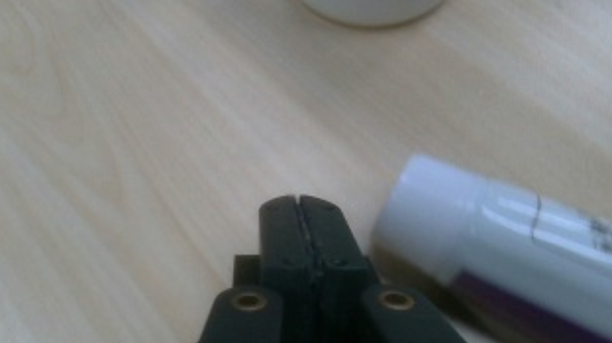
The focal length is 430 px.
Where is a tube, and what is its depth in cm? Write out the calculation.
Position in the image: (558, 271)
Opposite edges: (517, 328), (578, 212)
Size in pixels = √((578 − 517)² + (328 − 212)²) = 131 px
Actual size ≈ 3.0 cm
Depth = focal length × actual size / size in pixels = 430 × 3.0 / 131 = 9.8 cm
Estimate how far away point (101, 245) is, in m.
0.135
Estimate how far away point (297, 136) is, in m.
0.145
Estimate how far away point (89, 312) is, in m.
0.126
